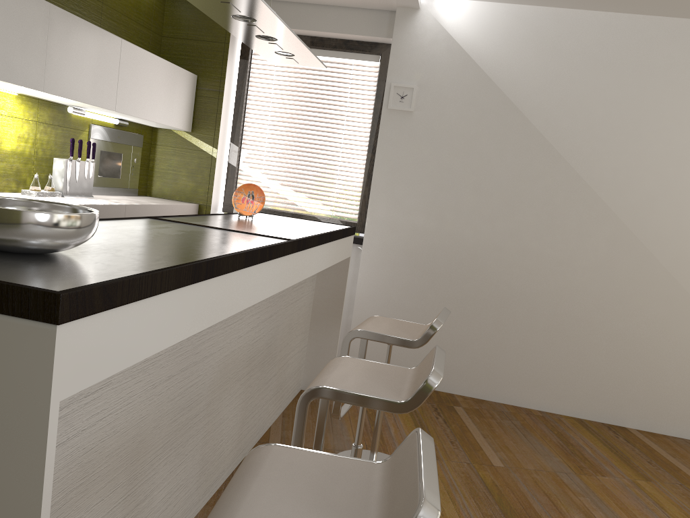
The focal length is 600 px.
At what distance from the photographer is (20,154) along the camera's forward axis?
3.36 m

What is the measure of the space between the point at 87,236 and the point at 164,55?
3723 mm

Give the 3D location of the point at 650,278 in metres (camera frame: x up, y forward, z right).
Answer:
(-0.13, 4.05, 2.07)

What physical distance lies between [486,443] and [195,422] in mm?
1977

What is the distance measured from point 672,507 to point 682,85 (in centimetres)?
260

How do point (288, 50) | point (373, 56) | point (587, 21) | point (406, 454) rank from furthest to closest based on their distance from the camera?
point (373, 56)
point (587, 21)
point (288, 50)
point (406, 454)

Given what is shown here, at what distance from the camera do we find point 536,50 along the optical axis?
405cm

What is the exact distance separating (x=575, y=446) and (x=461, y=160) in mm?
2010

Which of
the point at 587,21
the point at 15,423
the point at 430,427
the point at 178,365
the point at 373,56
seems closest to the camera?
the point at 15,423

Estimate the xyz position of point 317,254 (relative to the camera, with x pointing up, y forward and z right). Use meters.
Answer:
(0.02, 2.87, -0.13)

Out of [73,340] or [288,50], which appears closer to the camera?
[73,340]

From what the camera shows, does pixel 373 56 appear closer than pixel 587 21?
No

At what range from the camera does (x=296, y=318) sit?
3561 millimetres

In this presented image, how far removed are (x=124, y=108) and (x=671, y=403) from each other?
13.5 ft

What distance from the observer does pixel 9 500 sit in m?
1.04

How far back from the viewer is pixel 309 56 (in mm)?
2959

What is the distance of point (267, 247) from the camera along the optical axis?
2.06 meters

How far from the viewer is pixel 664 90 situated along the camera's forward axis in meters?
3.93

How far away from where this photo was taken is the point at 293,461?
136cm

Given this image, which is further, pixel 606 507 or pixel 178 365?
pixel 606 507

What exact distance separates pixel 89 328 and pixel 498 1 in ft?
12.5

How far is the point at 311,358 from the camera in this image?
397 cm

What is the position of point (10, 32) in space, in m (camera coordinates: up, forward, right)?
(1.03, 2.72, -1.52)
